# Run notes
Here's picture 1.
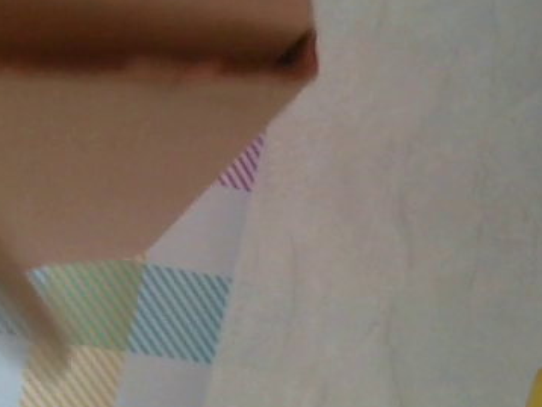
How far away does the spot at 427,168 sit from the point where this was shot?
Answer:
Approximately 29.7 centimetres
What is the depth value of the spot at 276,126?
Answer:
Approximately 52.4 centimetres
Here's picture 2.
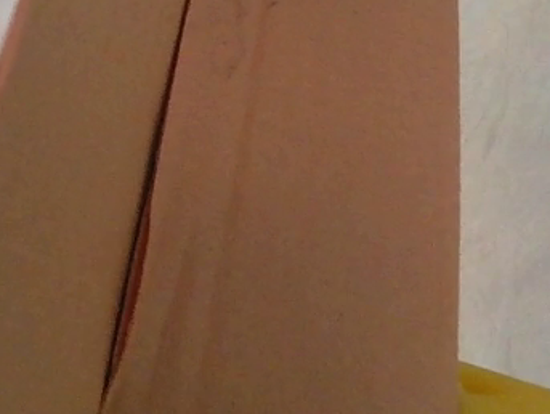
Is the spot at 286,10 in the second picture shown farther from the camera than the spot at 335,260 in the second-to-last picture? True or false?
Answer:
False
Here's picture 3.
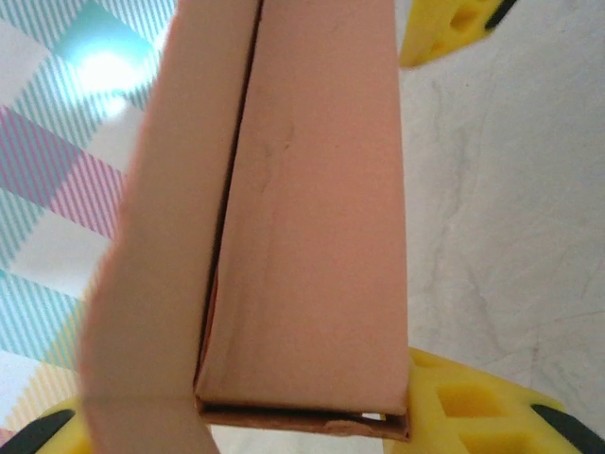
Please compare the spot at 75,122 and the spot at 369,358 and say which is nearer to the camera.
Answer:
The spot at 369,358
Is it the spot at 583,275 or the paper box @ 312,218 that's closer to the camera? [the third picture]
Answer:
The paper box @ 312,218
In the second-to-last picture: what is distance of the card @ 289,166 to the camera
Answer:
Approximately 7.5 centimetres
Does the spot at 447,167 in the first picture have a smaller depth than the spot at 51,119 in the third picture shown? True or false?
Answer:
True
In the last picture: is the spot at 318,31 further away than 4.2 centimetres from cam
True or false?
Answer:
True
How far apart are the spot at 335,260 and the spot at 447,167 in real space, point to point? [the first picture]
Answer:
Approximately 11.1 centimetres
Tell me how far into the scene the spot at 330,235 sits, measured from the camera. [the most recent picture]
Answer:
Approximately 7.5 centimetres
